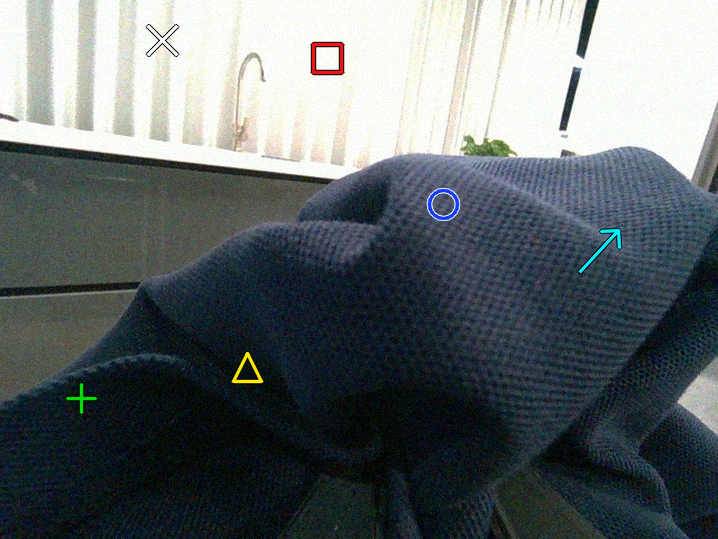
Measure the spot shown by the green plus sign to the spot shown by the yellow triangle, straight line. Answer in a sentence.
The direct distance between the spot shown by the green plus sign and the spot shown by the yellow triangle works out to 2.8 centimetres.

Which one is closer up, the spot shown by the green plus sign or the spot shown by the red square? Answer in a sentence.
Depth-wise, of the spot shown by the green plus sign and the spot shown by the red square, the nearer is the spot shown by the green plus sign.

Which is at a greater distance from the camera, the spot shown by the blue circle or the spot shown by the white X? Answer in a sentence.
Checking the spot shown by the blue circle against the spot shown by the white X, the farther from the camera turns out to be the spot shown by the white X.

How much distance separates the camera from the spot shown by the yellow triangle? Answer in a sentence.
The distance between the camera and the spot shown by the yellow triangle comes out to 7.6 centimetres.

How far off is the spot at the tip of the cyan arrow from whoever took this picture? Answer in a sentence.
From the lens, the spot at the tip of the cyan arrow is about 6.5 centimetres away.

